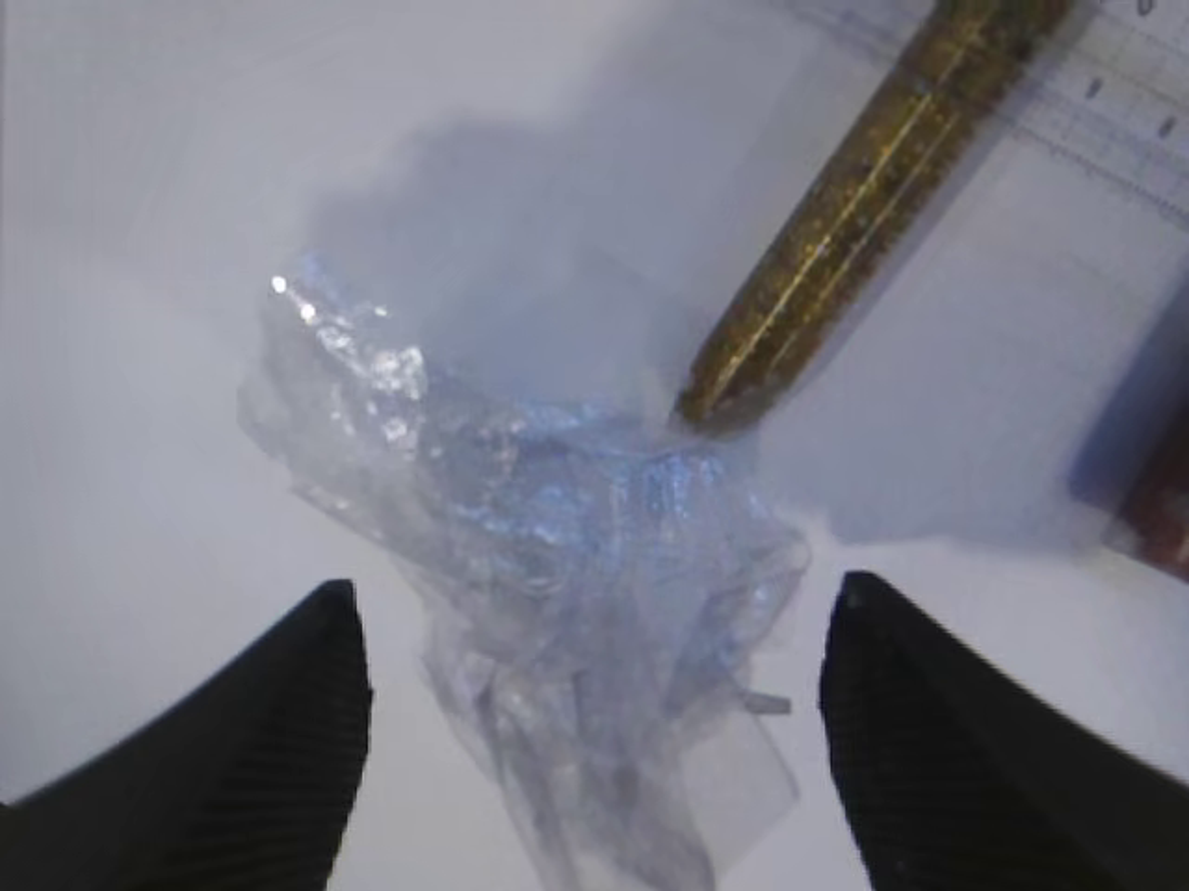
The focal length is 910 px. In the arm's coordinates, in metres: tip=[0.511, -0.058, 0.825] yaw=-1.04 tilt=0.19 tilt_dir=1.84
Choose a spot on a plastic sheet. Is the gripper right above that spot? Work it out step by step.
Plastic sheet: pixel (539, 594)
Going straight down, the gripper lands at: (623, 490)
Offset right in the image ≈ -0.015 m
Offset up in the image ≈ -0.021 m
Image right, in the arm's axes = (cos(yaw), sin(yaw)) = (cos(-1.04), sin(-1.04)) = (0.506, -0.862)
Image up, in the arm's axes = (-sin(yaw), cos(yaw)) = (0.862, 0.506)
Move = offset right × image right + offset up × image up = -0.015 × (0.506, -0.862) + (-0.021) × (0.862, 0.506) = (-0.026, 0.002) m
Goal = tip + move = (0.511, -0.058) + (-0.026, 0.002) = (0.485, -0.056) m
Distance to move = √((-0.026)² + 0.002²) = 0.026 m
Lined up (within 0.02 m)? 0.026 ≥ 0.02, so no
